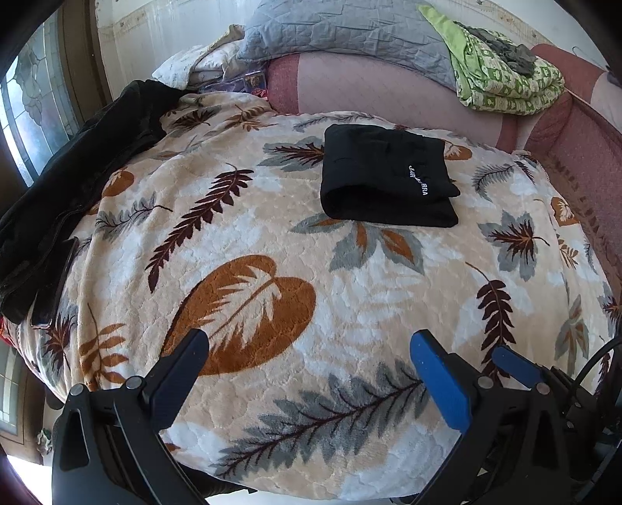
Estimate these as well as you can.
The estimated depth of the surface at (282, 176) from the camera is 334 millimetres.
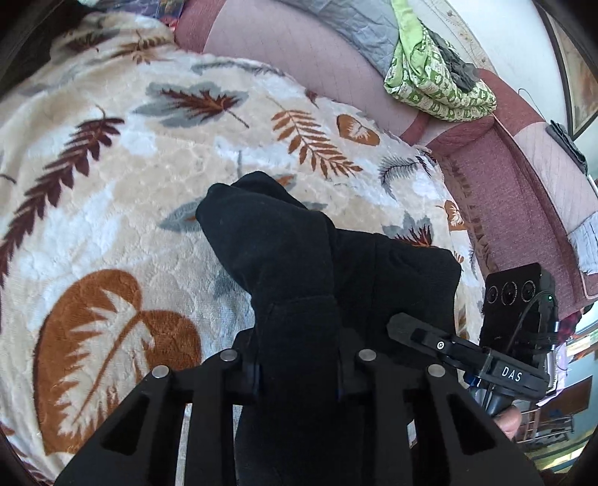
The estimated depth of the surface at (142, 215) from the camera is 146 millimetres.
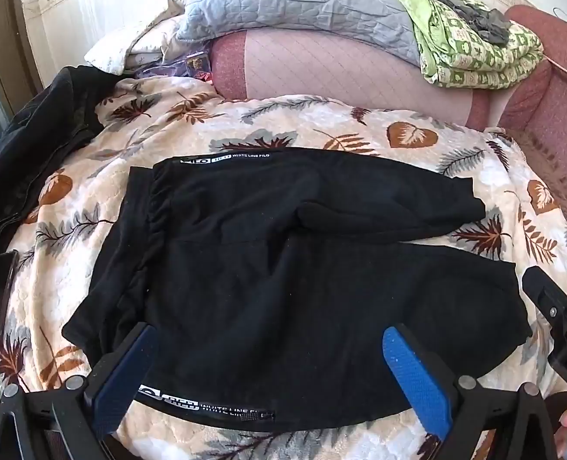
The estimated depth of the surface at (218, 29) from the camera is 512 millimetres.
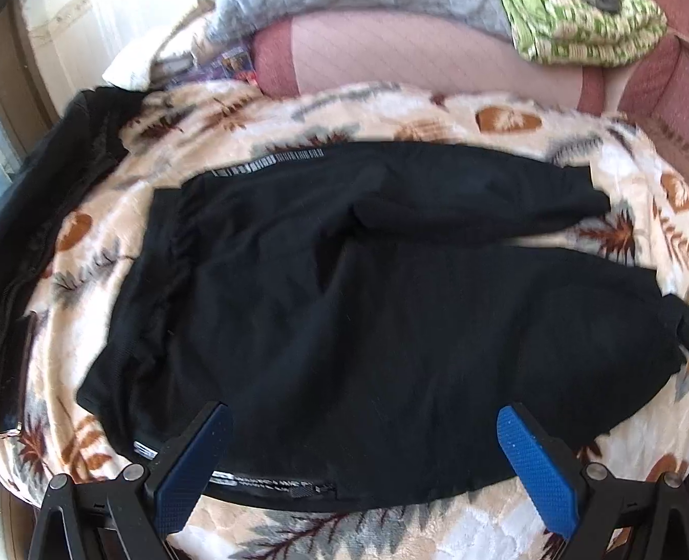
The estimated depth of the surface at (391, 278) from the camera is 241 millimetres.
